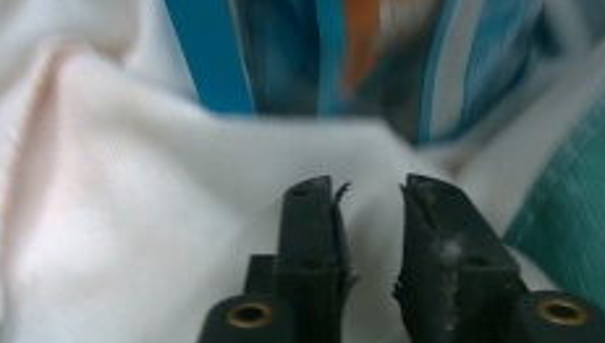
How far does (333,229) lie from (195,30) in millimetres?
43

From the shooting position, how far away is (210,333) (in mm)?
67

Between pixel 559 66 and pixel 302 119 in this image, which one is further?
pixel 559 66

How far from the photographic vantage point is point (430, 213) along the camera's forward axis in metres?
0.087

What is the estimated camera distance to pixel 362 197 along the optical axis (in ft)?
0.341

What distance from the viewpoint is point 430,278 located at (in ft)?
0.264

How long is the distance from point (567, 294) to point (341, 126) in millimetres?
46

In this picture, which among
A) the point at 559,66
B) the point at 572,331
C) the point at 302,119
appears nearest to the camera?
the point at 572,331

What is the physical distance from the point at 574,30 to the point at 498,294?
13.2 centimetres

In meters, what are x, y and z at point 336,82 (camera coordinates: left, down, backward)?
(-0.007, -0.018, -0.114)

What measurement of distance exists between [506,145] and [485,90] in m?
0.017

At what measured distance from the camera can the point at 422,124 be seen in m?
0.126

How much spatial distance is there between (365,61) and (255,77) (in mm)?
22

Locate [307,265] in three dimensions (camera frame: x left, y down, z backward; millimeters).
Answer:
(-1, 13, -78)

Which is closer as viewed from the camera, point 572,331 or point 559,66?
point 572,331

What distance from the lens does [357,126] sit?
0.101 m

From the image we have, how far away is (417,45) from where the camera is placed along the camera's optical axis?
0.116m

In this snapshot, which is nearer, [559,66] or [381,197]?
[381,197]

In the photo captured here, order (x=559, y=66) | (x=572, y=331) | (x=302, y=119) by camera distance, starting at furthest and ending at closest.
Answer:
(x=559, y=66) > (x=302, y=119) > (x=572, y=331)

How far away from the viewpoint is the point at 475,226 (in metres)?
0.083

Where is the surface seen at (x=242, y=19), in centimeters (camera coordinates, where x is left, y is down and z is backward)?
(1.1, -2.7, -10.1)

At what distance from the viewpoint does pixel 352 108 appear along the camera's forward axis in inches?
3.95

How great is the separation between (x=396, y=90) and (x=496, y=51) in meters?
0.044
